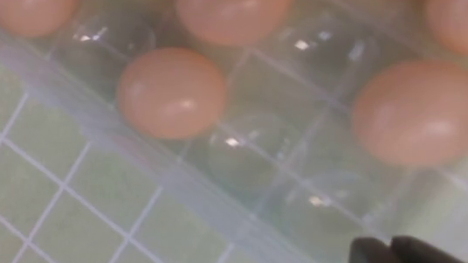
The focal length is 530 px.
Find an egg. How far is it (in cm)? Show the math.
Pixel: (172, 92)
Endpoints: (171, 48), (171, 138)
Size in pixels = 138 - 48 = 90 px
Actual size ~ 4.1 cm
Distance from the camera = focal length * actual size / size in pixels = 530 * 4.1 / 90 = 24.1 cm
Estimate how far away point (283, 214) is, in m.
0.270
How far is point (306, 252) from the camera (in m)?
0.267
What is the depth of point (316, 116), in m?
0.260
